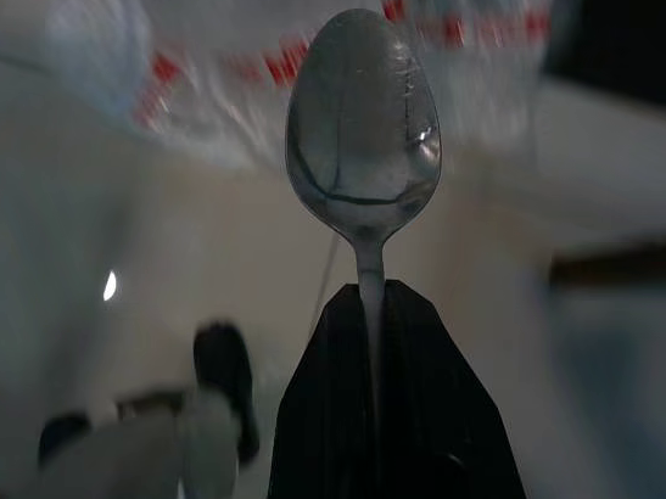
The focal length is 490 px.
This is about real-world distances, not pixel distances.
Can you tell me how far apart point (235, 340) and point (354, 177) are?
20.80 inches

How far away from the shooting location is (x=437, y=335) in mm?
85

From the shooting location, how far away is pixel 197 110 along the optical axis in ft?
2.01

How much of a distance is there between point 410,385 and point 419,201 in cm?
7.0

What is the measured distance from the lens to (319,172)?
0.12 m

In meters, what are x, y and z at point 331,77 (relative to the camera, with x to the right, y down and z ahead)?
(0.000, -0.043, 0.125)

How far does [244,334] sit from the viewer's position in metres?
0.66

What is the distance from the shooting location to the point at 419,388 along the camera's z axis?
0.07m

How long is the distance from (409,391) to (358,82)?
81mm

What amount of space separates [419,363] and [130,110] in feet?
2.19

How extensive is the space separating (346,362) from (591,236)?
783 mm

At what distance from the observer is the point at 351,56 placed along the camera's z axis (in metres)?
0.13

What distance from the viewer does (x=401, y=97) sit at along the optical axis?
0.400 ft

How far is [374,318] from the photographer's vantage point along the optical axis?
0.295ft

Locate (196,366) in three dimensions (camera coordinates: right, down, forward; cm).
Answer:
(-17.1, 14.6, 62.5)

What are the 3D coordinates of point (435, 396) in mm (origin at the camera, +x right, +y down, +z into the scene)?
(14, 20, 71)

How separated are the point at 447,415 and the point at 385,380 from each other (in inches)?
0.40

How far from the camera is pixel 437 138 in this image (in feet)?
0.42
